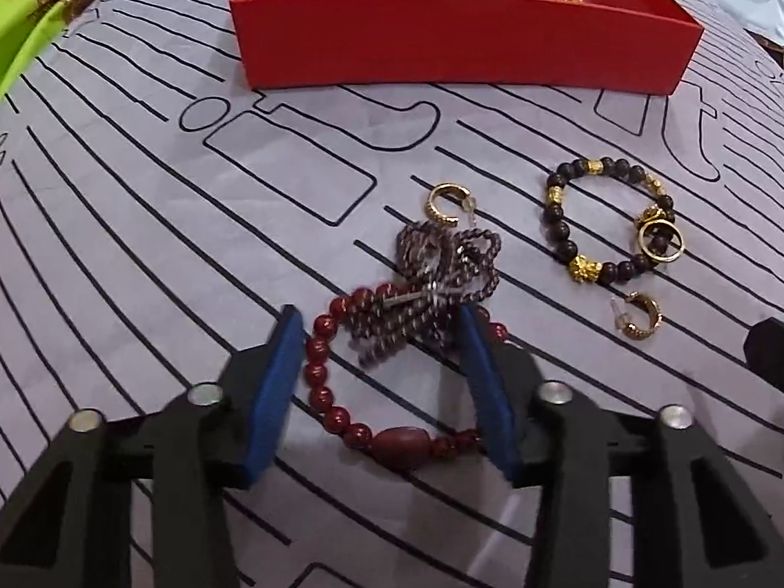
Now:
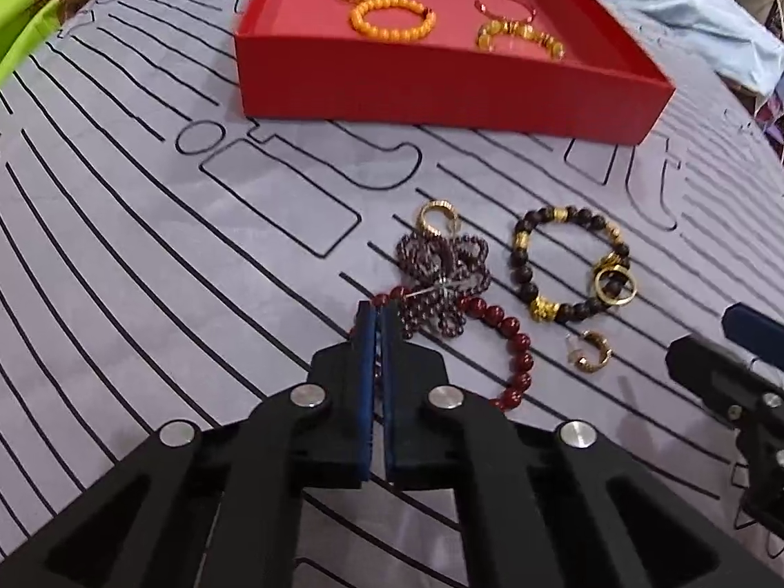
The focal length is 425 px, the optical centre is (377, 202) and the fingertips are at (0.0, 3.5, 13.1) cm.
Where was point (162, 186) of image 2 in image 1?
[165, 166]
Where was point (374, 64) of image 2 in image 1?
[380, 18]
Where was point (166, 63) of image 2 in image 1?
[170, 47]
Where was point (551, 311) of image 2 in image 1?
[592, 271]
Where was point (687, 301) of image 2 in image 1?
[738, 256]
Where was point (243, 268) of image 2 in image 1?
[250, 243]
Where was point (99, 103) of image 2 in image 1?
[104, 92]
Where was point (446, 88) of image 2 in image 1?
[460, 39]
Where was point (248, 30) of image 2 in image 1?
out of view
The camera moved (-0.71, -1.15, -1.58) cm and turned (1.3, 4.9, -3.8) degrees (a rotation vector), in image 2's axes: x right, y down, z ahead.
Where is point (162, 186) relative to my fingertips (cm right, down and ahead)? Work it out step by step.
Match in image 1: (165, 166)
Lens distortion: significant, but it mostly cancels in the depth
Corrected for the turn = (165, 166) rotated by (-1.3, -4.9, 3.8) degrees = (121, 158)
Disparity in x = 121 - 162 = -41 px
Pixels from centre = 121 - 377 = -256 px
Depth = (focal length * move right - pixels from centre * move ahead) / disparity = (425 * (-0.71) - (-256) * (-1.58)) / (-41) = (-301.75 - 404.48) / (-41) = -706.23 / (-41) = 17.2 cm
Right of the camera: about -9.6 cm
Down from the camera: about -0.7 cm
Offset = (right, down, depth) - fingertips = (-9.6, -0.7, 17.2) - (0.0, 3.5, 13.1) = (-9.6, -4.2, 4.1) cm
Between the fingers? no
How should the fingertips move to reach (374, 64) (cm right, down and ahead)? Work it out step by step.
Match in image 1: (380, 18)
Lens distortion: too large to triangulate
Estimated depth: about 18.3 cm
Right of the camera: about -0.1 cm
Down from the camera: about -6.2 cm
Offset = (right, down, depth) - fingertips = (-0.1, -6.2, 18.3) - (0.0, 3.5, 13.1) = (-0.1, -9.7, 5.2) cm
Between the fingers? no
